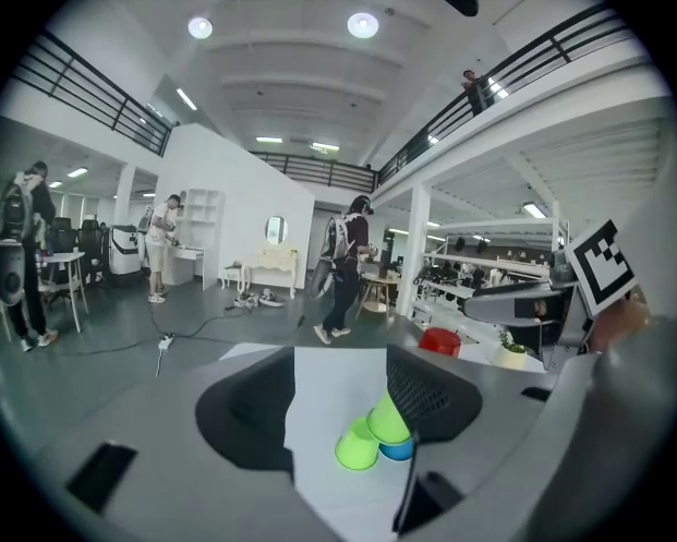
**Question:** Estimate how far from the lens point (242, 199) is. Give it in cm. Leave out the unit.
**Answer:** 304

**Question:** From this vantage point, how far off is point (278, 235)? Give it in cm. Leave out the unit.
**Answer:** 332

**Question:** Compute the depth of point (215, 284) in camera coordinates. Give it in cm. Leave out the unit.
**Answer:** 313

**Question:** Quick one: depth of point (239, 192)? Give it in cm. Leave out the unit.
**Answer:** 300

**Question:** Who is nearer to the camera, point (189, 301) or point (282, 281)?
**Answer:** point (189, 301)

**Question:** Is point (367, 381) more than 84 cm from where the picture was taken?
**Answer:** no

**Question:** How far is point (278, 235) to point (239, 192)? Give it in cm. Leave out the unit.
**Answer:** 128

